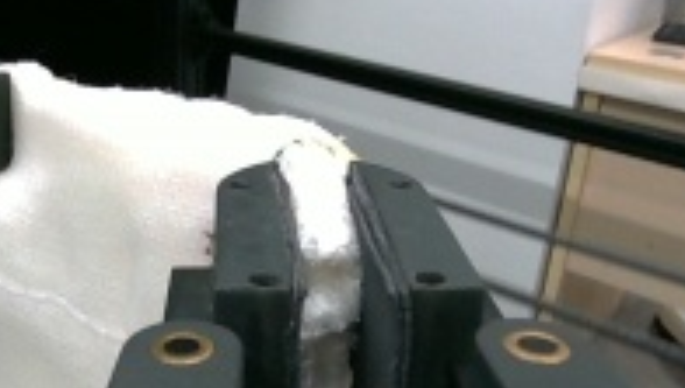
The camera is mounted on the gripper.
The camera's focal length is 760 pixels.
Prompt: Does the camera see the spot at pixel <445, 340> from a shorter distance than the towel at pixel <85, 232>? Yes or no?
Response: yes

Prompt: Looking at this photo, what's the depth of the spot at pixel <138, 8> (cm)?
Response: Somewhere near 156.6 centimetres.

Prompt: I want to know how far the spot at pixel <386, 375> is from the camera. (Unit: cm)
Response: 8.4 centimetres from the camera.

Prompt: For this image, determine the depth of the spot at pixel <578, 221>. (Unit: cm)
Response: Somewhere near 146.3 centimetres.

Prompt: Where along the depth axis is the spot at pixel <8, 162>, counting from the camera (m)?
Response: About 0.162 metres from the camera.

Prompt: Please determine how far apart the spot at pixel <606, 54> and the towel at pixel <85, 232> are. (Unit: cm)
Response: 130.1 centimetres

